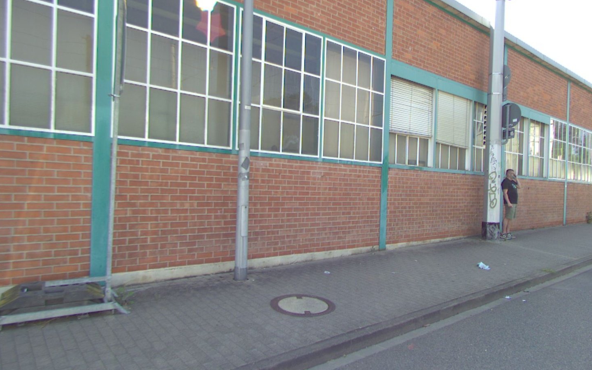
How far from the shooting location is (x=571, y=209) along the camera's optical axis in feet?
46.5

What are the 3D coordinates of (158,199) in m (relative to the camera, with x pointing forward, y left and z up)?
(5.12, 1.72, -0.18)

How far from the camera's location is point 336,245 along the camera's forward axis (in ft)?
23.0

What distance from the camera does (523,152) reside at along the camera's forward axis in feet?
39.2

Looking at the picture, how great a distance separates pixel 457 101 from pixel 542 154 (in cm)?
538

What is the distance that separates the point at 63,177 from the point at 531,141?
41.3 feet

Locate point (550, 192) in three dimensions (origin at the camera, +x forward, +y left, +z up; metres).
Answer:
(12.96, -8.38, -0.23)

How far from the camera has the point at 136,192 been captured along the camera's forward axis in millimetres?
4957

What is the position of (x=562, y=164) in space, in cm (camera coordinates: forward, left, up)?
(1358, -920, 68)

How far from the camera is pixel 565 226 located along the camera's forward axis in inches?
520

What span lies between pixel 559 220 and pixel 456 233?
21.5 feet

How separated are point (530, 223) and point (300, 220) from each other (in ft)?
29.1

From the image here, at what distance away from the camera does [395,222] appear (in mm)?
8002

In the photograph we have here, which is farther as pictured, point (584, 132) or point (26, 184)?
point (584, 132)

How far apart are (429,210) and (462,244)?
1.10 meters

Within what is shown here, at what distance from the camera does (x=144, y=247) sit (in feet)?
16.4

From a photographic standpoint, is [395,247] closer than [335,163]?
No

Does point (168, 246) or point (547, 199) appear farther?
point (547, 199)

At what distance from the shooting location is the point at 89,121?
4636mm

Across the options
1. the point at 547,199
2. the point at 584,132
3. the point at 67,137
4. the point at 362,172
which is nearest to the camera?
the point at 67,137

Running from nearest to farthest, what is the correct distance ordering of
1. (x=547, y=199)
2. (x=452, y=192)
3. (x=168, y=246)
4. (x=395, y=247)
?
(x=168, y=246), (x=395, y=247), (x=452, y=192), (x=547, y=199)

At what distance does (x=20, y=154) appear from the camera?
4.23 meters

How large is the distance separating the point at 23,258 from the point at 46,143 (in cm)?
117
